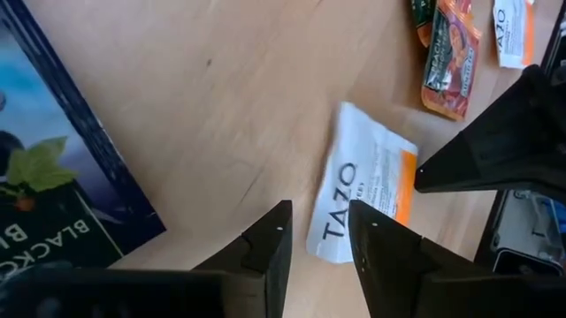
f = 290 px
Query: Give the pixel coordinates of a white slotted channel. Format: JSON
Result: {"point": null}
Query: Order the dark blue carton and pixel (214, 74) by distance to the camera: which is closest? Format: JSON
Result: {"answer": "dark blue carton"}
